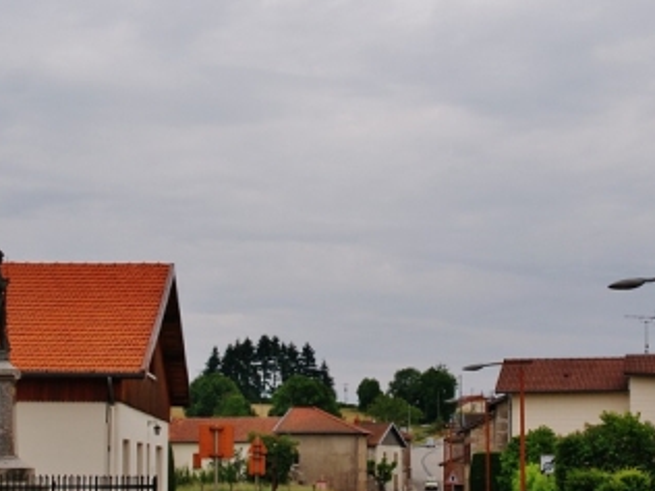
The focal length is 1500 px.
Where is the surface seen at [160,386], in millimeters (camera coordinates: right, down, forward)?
(-4560, 3855, 41011)

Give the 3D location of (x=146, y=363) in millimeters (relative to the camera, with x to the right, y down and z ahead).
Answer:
(-3961, 2583, 32786)

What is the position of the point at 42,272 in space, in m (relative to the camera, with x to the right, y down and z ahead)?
(-7.05, 0.67, 37.17)

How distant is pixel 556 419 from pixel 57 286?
43235 millimetres

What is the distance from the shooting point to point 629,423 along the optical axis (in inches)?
2050

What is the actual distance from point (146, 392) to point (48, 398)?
5.29 metres

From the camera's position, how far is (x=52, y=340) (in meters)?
33.7

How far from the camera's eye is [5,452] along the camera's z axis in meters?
26.4

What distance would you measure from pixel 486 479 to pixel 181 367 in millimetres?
31493

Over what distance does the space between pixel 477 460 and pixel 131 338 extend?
4736cm

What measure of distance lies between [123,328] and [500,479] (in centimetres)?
3746

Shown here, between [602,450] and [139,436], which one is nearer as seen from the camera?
[139,436]

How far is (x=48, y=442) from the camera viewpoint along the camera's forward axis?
32.3 meters

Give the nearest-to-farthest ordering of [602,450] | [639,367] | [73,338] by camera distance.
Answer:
[73,338]
[602,450]
[639,367]

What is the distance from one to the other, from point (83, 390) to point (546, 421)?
1809 inches

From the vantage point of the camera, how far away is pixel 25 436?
32.3 metres

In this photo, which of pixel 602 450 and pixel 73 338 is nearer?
pixel 73 338

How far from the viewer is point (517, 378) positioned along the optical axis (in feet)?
254

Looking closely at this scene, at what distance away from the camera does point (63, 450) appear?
3212 cm

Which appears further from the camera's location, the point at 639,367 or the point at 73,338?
the point at 639,367

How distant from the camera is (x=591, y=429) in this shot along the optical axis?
52602mm

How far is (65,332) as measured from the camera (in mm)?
34079

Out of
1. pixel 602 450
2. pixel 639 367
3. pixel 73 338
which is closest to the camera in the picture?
pixel 73 338
